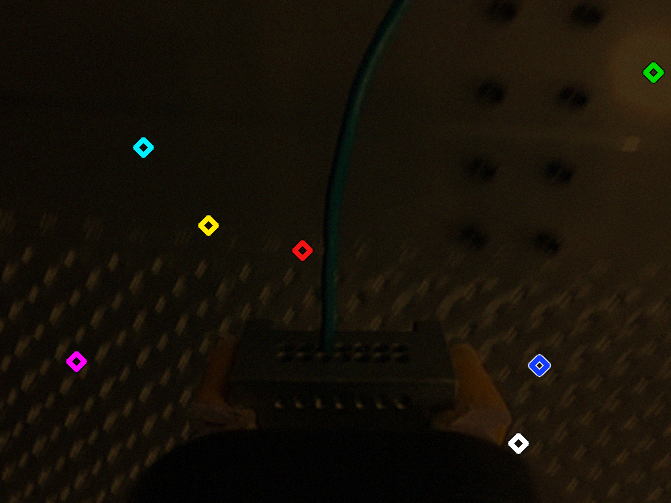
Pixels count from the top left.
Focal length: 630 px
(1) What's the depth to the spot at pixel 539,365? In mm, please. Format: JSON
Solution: {"estimate_mm": 284}
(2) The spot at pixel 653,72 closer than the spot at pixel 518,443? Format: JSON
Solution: {"estimate": true}
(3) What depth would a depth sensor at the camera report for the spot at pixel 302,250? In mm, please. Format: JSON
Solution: {"estimate_mm": 275}
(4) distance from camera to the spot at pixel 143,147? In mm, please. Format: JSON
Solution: {"estimate_mm": 265}
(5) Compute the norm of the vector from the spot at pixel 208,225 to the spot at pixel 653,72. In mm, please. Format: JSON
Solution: {"estimate_mm": 186}
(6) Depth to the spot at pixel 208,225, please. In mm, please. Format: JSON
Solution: {"estimate_mm": 275}
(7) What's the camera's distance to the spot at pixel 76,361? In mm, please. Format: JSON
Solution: {"estimate_mm": 306}
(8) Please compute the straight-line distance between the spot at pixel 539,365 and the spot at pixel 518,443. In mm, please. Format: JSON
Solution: {"estimate_mm": 43}
